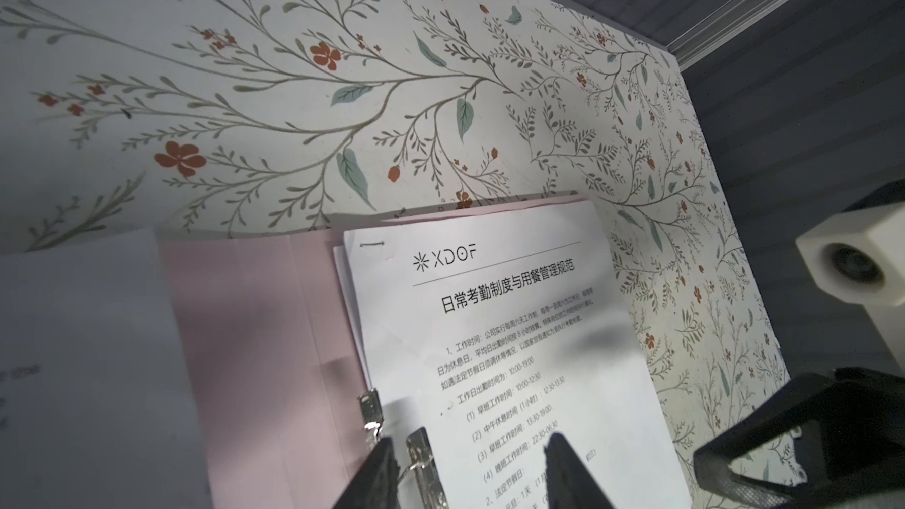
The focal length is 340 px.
In the pointing direction, the distance still to close between the jaws and the sheet at pixel (505, 355) is 95mm.
To line the gripper up with the sheet at pixel (505, 355), it needs to move 23mm right.
